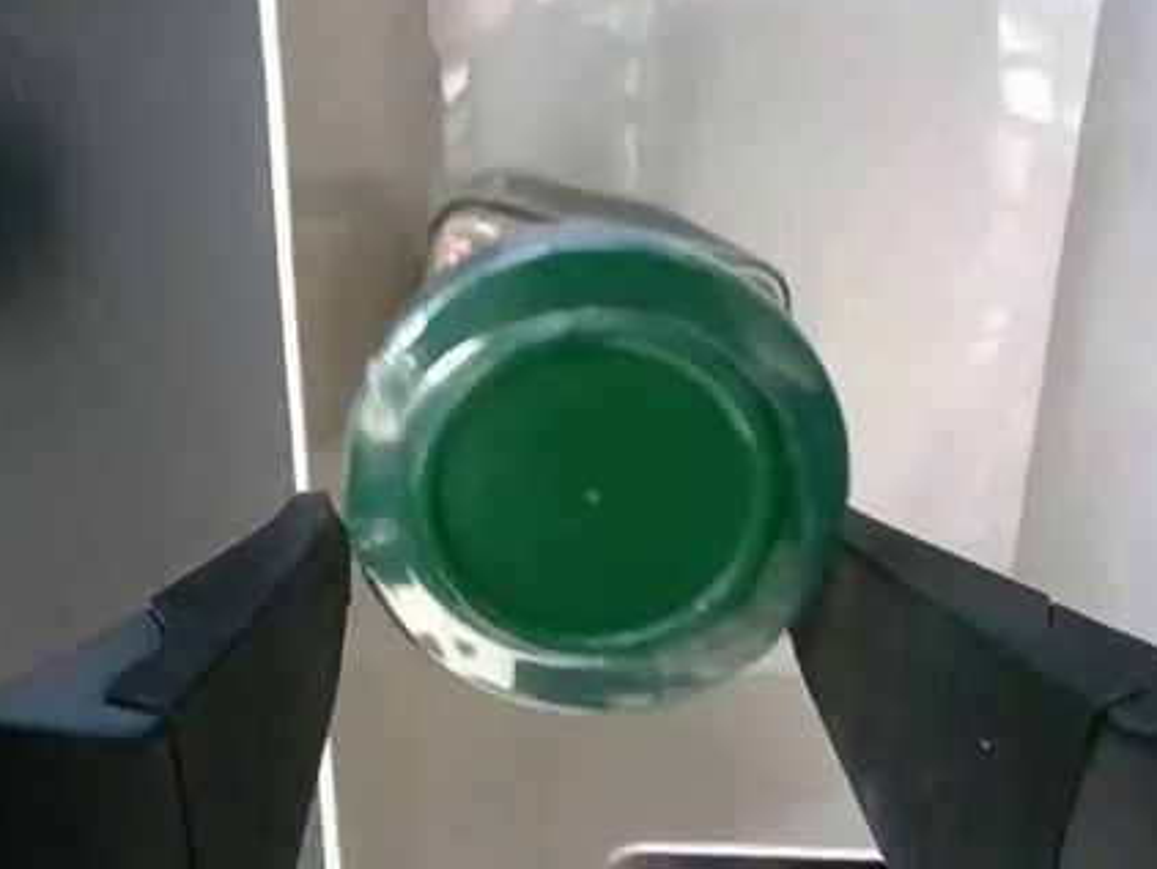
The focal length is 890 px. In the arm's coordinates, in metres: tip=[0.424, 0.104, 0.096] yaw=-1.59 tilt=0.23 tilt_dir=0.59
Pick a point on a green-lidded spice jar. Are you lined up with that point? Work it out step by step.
Green-lidded spice jar: at (596, 486)
Spot straight below the gripper: (561, 538)
Error right in the image ~ 0.005 m
Error up in the image ~ 0.013 m
Image right, in the arm's axes = (cos(yaw), sin(yaw)) = (cos(-1.59), sin(-1.59)) = (-0.019, -1.000)
Image up, in the arm's axes = (-sin(yaw), cos(yaw)) = (1.000, -0.019)
Move = error right * image right + error up * image up = 0.005 * (-0.019, -1.000) + 0.013 * (1.000, -0.019) = (0.013, -0.005) m
Goal = tip + move = (0.424, 0.104) + (0.013, -0.005) = (0.437, 0.099) m
Length of the move = sqrt(0.013**2 + (-0.005)**2) = 0.014 m
Lined up (within 0.02 m)? 0.014 < 0.02, so yes
